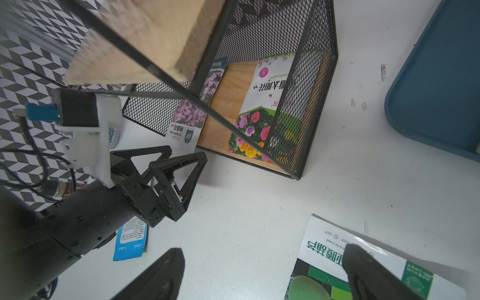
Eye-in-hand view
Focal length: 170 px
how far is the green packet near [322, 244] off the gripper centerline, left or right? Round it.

Maybe 8 centimetres right.

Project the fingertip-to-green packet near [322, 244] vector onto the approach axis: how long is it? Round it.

5 centimetres.

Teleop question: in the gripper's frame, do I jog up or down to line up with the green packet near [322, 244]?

The gripper should go down.

